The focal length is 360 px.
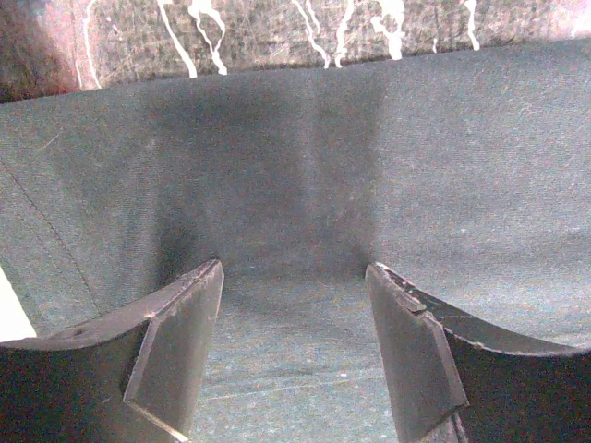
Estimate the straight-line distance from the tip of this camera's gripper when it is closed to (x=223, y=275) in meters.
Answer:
0.030

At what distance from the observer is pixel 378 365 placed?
6.95 inches

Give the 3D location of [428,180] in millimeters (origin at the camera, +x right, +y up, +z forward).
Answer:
(53, 18, 146)

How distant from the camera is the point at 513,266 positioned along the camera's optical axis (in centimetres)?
16.3

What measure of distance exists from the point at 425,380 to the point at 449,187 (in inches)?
3.41

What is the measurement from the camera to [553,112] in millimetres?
140

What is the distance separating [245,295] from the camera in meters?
0.158

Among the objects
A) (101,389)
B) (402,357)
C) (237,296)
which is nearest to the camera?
(101,389)

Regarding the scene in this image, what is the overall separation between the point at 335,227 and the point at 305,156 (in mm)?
32

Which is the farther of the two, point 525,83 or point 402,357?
point 525,83

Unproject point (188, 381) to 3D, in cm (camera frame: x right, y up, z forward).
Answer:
(-3.3, -4.9, 11.1)

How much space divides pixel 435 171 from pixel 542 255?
68 mm

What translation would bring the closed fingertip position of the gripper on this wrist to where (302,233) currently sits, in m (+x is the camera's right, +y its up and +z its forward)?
(0.004, 0.016, 0.000)

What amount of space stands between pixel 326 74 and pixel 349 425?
0.567ft

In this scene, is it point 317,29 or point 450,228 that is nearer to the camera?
point 317,29

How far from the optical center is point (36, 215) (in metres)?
0.140

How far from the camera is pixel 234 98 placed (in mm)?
129

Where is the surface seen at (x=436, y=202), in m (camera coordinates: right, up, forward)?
(0.058, 0.009, 0.149)

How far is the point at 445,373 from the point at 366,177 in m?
0.085

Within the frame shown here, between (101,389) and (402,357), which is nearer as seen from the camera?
(101,389)

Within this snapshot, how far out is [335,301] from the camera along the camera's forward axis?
0.161 meters

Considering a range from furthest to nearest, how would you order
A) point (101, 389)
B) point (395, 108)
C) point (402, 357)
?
point (395, 108) → point (402, 357) → point (101, 389)

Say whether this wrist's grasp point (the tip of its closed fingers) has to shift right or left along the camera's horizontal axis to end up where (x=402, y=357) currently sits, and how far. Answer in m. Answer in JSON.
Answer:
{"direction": "right", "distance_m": 0.033}

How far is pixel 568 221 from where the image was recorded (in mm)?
157

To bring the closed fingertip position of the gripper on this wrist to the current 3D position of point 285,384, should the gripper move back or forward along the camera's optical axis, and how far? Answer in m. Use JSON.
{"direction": "forward", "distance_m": 0.029}

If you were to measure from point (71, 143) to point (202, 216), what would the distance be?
0.054 m

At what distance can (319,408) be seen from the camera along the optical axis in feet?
0.605
